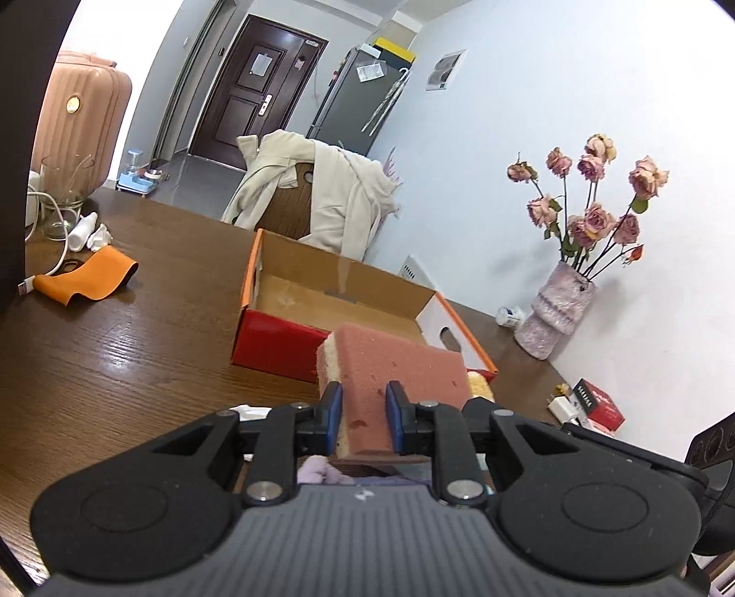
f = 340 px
Q1. Taking 200cm as the threshold, is the spot at 207,43 beyond it from the camera? Reply YES or NO.
A1. YES

Q2. What's the range from the camera to the spot at 490,271? No need to be exact.
A2. approx. 115cm

Q3. Please tell me the depth of the spot at 346,289 as seen from the camera. No need to be exact.
A3. approx. 56cm

Q4. What's the spatial distance between the spot at 225,373 and the spot at 417,313? No need to be exact.
A4. approx. 39cm

Q5. how much farther is the spot at 421,295 compared to the spot at 225,373
No need to be exact.
A5. approx. 29cm

Q6. Next, the distance between the spot at 421,295 and the spot at 346,289. No need to be exact.
A6. approx. 14cm

Q7. Which one is closer to the lens, the spot at 417,313 or the spot at 408,175, in this image?
A7. the spot at 417,313

